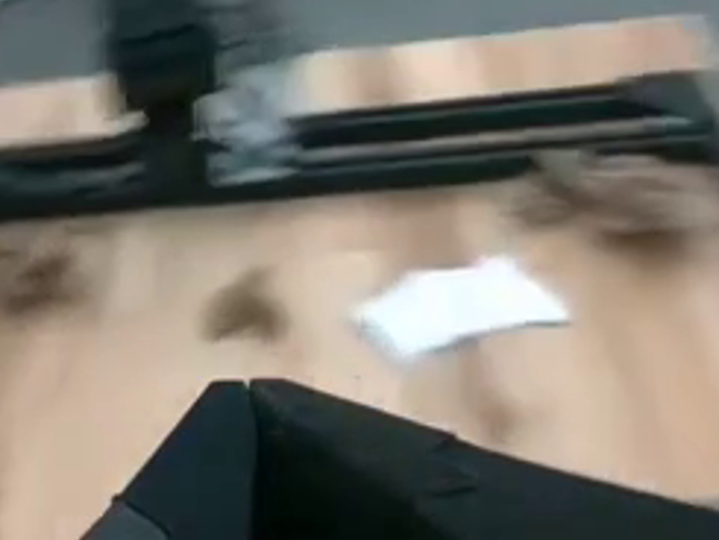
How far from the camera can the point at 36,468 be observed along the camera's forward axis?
20.97 inches

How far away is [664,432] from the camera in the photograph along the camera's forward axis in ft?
1.805

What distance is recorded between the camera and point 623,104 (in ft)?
2.392

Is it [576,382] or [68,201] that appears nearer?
[576,382]

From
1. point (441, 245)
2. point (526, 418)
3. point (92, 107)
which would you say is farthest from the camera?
point (92, 107)

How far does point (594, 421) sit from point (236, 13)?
1.141ft

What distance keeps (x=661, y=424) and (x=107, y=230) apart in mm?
377

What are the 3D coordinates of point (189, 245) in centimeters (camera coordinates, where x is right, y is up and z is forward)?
(-12.0, 1.7, 66.1)

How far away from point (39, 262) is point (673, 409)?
39.2cm

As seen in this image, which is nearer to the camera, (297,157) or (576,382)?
(576,382)

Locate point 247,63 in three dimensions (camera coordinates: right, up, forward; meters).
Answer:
(-0.085, 0.157, 0.716)

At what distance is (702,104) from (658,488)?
0.309m

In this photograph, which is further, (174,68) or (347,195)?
(347,195)

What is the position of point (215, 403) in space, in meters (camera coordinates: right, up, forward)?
(-0.015, -0.014, 0.096)

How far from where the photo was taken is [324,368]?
0.582 metres

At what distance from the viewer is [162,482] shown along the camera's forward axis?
0.253 ft

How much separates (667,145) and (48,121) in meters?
0.469

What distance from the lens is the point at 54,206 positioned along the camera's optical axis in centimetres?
67.2

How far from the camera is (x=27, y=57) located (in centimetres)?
221.3

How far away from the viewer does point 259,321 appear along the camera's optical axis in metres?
0.606

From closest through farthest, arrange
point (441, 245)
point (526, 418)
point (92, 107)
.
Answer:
point (526, 418) → point (441, 245) → point (92, 107)

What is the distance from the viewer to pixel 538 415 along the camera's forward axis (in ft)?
1.830

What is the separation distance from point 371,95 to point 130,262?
0.250 metres
